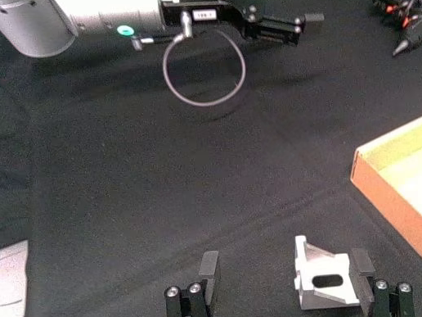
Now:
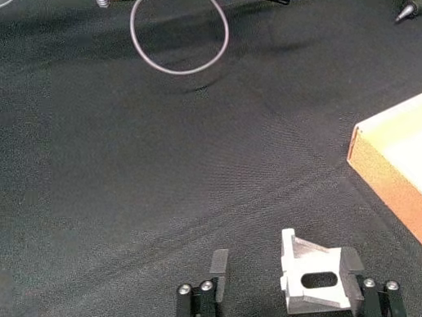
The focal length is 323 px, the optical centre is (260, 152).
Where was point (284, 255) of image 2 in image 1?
[297, 258]
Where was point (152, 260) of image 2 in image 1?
[184, 265]
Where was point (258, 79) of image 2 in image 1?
[271, 108]
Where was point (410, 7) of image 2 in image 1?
[405, 43]
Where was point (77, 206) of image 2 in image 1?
[118, 220]
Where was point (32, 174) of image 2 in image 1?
[79, 192]
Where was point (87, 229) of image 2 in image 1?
[128, 239]
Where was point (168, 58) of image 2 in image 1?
[193, 91]
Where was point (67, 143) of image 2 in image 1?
[107, 166]
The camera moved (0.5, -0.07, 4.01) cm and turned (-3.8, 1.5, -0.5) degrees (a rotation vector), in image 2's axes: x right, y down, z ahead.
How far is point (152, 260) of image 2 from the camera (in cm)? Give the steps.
Match in image 1: (184, 265)
Lens distortion: small
Corrected for the turn = (184, 265) rotated by (3.8, -1.5, 0.5) degrees = (176, 241)
Disparity in x = 176 - 152 = 24 px
Pixels from centre = 176 - 260 = -84 px
Depth = (focal length × move right - pixels from centre × move ahead) / disparity = (323 × 0.5 - (-84) × 4.01) / 24 = (161.5 - (-336.84)) / 24 = 498.34 / 24 = 20.8 cm
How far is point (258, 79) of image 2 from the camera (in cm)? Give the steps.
Match in image 1: (271, 108)
Lens distortion: small
Corrected for the turn = (271, 108) rotated by (3.8, -1.5, 0.5) degrees = (263, 86)
Disparity in y = 86 - 79 = 7 px, too small to triangulate
Estimated depth ≈ 31.8 cm
